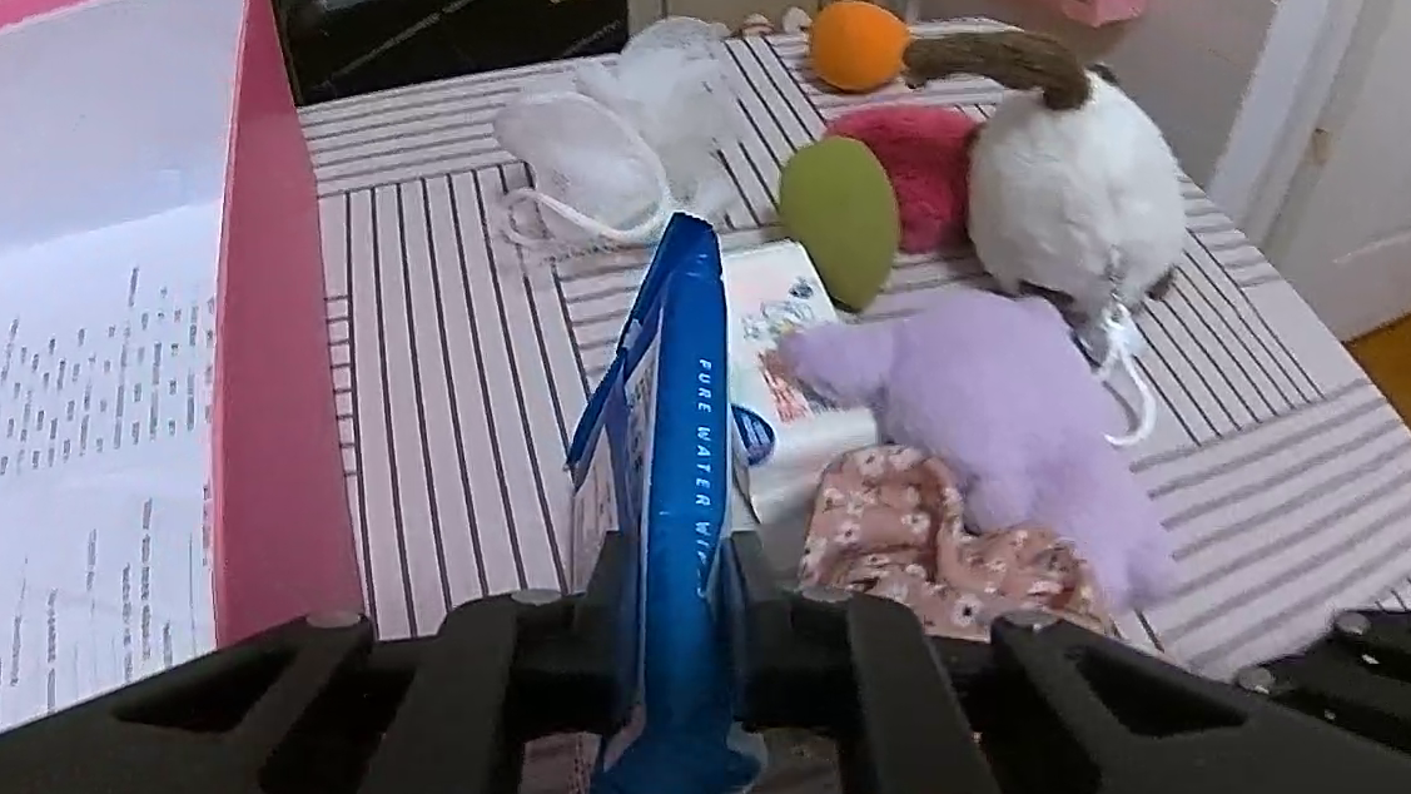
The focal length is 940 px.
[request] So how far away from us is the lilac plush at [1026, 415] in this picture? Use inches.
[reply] 8.9in.
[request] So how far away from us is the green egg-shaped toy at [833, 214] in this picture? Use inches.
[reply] 11.7in.
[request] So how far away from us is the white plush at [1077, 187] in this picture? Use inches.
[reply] 10.2in.
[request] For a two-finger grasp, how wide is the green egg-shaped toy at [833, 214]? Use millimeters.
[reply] 51mm.
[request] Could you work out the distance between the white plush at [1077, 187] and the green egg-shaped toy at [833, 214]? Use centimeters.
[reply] 7.9cm.
